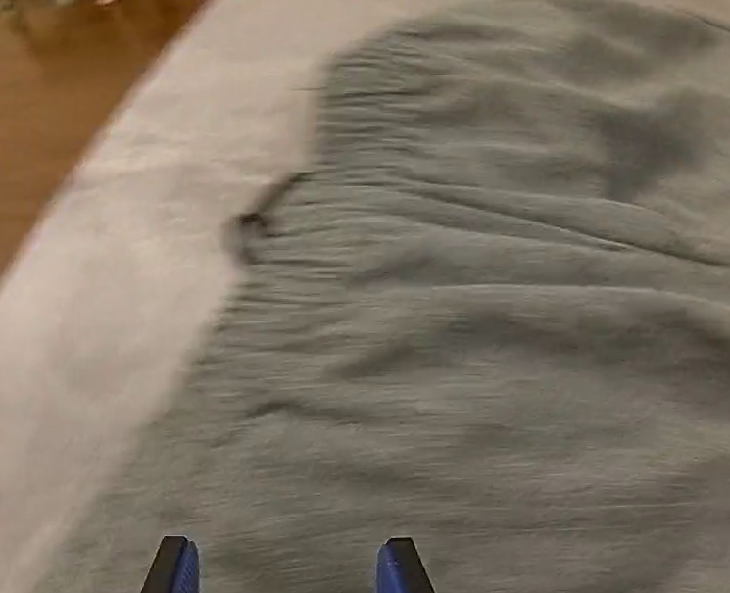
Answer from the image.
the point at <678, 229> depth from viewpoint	218mm
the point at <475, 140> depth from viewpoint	256mm
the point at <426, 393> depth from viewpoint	184mm
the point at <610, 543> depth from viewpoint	154mm
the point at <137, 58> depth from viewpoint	1304mm
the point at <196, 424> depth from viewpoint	186mm
